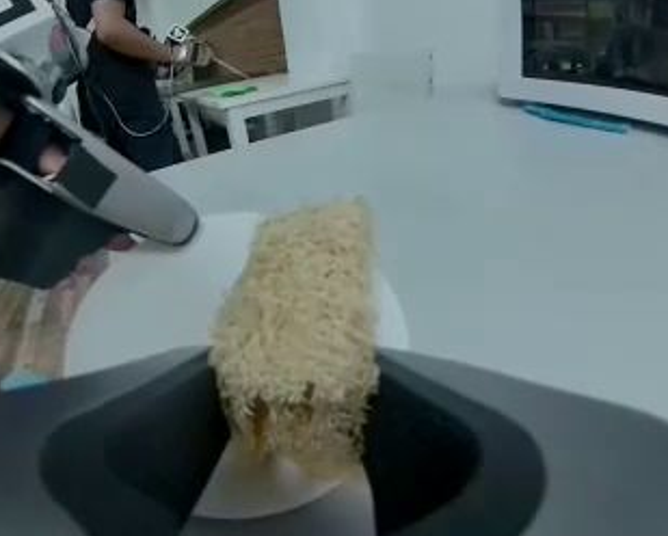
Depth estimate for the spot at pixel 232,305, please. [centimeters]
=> Its depth is about 10.3 centimeters.
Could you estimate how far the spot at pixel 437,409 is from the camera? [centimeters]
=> The spot at pixel 437,409 sits about 7.0 centimeters away.
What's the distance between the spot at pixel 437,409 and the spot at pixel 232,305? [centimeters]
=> About 6.6 centimeters apart.
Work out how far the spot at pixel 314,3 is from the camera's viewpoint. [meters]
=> Somewhere near 1.118 meters.
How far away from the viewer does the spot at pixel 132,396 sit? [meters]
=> Its depth is about 0.064 meters.
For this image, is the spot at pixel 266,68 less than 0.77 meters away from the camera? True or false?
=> False
